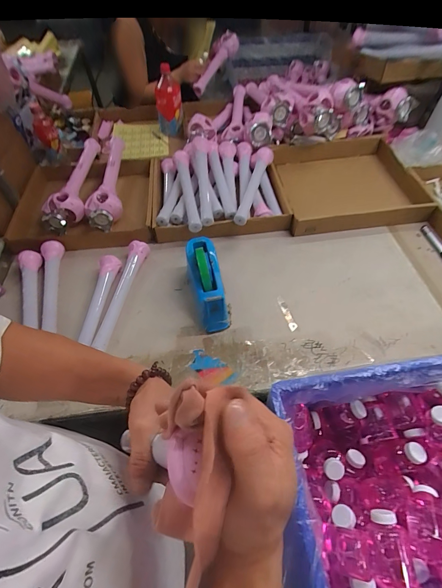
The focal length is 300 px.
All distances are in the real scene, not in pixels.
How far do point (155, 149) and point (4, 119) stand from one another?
1.581ft

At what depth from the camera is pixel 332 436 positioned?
1.985 feet

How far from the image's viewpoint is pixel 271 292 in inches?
28.80

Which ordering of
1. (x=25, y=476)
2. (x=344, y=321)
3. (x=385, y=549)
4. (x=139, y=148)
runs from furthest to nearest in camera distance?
(x=139, y=148), (x=344, y=321), (x=385, y=549), (x=25, y=476)

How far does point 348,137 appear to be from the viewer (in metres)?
1.075

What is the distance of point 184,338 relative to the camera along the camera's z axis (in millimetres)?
658

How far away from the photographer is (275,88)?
3.976ft

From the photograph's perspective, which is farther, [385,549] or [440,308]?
[440,308]

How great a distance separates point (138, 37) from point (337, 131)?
3.254 feet

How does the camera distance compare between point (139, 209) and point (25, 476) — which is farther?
point (139, 209)

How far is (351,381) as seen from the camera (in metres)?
0.480

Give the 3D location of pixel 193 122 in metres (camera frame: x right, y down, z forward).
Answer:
(-0.098, -0.611, 1.068)

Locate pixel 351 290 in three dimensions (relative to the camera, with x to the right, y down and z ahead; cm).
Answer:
(31.1, -0.9, 71.5)

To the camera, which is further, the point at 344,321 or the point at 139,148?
the point at 139,148

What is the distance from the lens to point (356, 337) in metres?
0.640

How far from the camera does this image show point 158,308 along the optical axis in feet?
2.333

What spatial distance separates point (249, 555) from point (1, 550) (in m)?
0.147

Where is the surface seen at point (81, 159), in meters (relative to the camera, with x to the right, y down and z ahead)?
(-0.464, -0.448, 1.002)

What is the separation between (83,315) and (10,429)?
0.546 meters

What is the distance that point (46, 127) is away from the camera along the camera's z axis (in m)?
0.966

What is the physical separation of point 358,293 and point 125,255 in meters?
0.594

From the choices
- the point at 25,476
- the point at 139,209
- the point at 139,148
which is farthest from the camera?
the point at 139,148

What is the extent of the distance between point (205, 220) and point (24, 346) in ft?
1.737
